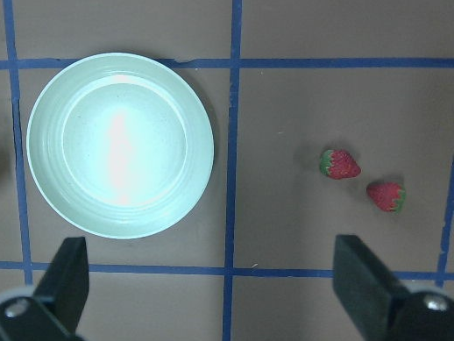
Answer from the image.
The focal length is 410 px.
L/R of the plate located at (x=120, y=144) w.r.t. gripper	left
